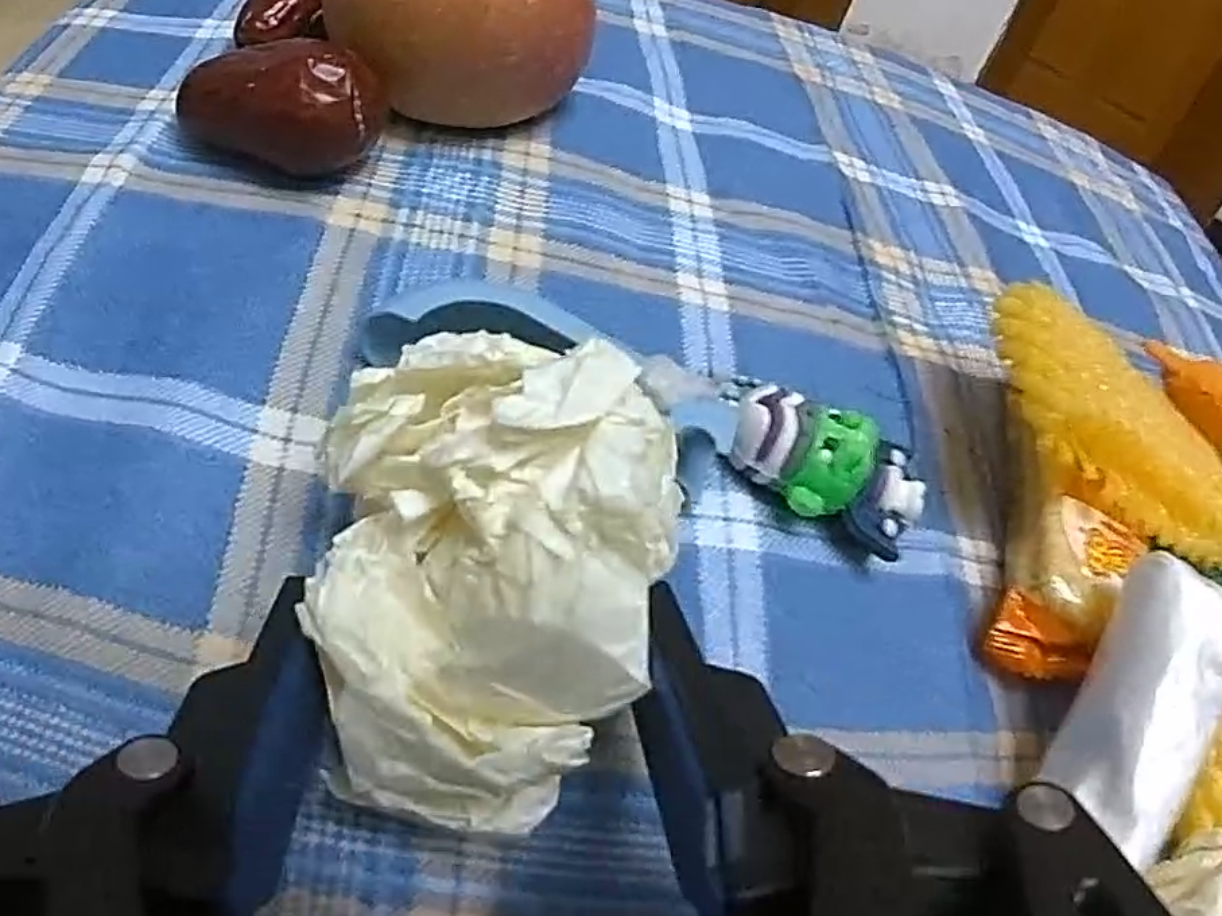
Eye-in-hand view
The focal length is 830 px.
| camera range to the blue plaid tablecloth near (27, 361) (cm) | 15.0 |
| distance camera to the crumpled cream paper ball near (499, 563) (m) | 0.095 |
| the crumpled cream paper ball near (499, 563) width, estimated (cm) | 4.0 |
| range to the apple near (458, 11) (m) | 0.188 |
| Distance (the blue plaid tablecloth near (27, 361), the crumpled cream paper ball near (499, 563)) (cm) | 11.3 |
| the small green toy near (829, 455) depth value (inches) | 5.9 |
